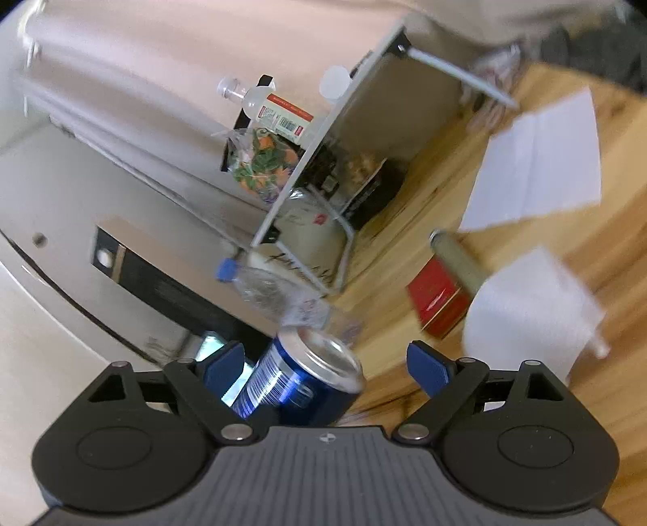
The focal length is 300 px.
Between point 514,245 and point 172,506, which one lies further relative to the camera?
point 514,245

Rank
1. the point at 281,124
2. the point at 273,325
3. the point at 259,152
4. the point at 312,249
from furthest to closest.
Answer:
the point at 312,249 → the point at 273,325 → the point at 259,152 → the point at 281,124

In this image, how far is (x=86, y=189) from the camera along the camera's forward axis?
0.692 meters

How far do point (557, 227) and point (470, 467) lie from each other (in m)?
0.239

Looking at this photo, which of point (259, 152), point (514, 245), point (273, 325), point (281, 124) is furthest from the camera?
point (273, 325)

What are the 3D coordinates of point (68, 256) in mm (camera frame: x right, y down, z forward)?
(-692, -47, 587)

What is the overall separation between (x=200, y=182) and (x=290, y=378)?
0.802 m

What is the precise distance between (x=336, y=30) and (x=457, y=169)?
408 mm

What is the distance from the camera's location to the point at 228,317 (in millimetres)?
608

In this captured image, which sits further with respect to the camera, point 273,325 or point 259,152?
point 273,325

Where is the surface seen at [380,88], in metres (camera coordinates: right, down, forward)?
(0.119, -0.398, 0.549)

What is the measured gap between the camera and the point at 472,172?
0.377m

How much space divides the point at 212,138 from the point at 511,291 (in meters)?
0.783

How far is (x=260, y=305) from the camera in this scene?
41.5 cm

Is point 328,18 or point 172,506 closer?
point 172,506

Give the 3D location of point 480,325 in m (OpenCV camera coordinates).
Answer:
(0.112, 0.037, 0.194)

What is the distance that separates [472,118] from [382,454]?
58.7cm

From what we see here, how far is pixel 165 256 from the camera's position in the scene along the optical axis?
0.596 metres

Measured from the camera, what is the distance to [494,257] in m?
0.259

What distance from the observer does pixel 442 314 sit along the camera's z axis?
0.262 m

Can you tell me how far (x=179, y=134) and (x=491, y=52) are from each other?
0.793 meters

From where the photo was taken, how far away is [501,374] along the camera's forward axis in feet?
0.264

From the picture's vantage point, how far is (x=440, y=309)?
0.262 metres
